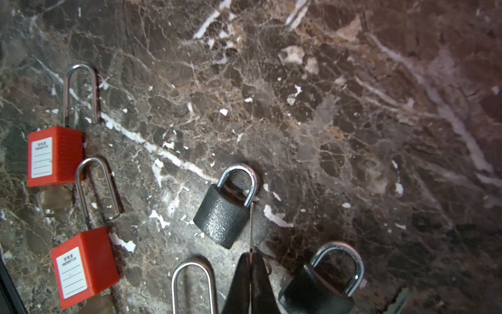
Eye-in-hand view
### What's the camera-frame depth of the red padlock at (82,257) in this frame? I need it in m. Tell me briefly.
The camera is 0.135 m from the red padlock at (82,257).

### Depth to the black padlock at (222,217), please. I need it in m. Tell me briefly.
The depth is 0.114 m.

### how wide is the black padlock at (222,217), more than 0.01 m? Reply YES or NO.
YES.

